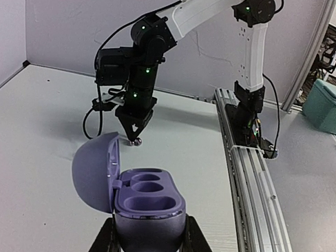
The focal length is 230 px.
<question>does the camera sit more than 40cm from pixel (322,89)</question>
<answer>Yes</answer>
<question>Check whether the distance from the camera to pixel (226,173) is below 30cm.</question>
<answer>No</answer>
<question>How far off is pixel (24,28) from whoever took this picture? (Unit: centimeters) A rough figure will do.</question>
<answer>69cm</answer>
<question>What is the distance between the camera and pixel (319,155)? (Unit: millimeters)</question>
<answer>692mm</answer>
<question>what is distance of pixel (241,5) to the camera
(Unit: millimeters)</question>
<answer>436mm</answer>
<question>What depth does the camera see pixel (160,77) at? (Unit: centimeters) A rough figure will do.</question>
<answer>84cm</answer>
